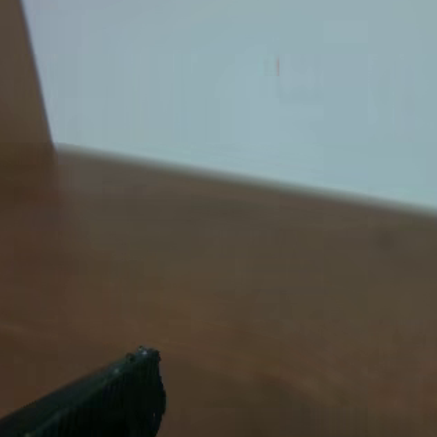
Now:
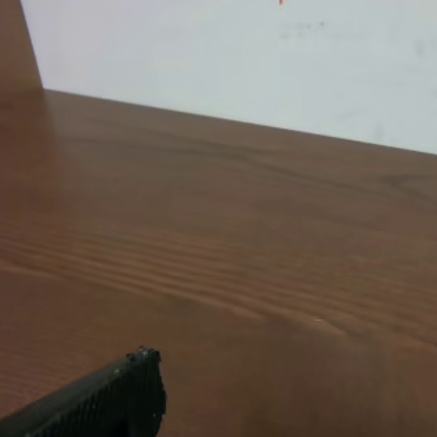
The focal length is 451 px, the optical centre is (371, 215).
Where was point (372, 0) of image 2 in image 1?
[365, 69]
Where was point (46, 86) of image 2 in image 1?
[55, 140]
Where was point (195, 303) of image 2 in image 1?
[192, 365]
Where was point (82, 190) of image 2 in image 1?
[87, 247]
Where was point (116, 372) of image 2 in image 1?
on the gripper
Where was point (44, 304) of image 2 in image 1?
[49, 367]
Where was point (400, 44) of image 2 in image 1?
[391, 108]
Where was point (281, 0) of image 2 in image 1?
[280, 67]
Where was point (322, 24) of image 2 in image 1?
[319, 89]
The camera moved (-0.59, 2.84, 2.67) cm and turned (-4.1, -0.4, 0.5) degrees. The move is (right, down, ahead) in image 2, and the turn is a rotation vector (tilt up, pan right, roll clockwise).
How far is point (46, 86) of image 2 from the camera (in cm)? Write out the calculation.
In image 1: (55, 140)
Lens distortion: too large to triangulate
Estimated depth ≈ 65.6 cm
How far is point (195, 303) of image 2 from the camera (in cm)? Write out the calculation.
In image 1: (192, 365)
Lens distortion: small
With the camera's turn undone = (192, 365) rotated by (4.1, 0.4, -0.5) degrees = (200, 331)
Disparity in y = 331 - 303 = 28 px
Pixels from centre = 331 - 215 = 116 px
Depth = (focal length × move down - pixels from centre × move ahead) / disparity = (451 × 2.84 - 116 × 2.67) / 28 = (1280.84 - 309.72) / 28 = 971.12 / 28 = 34.7 cm
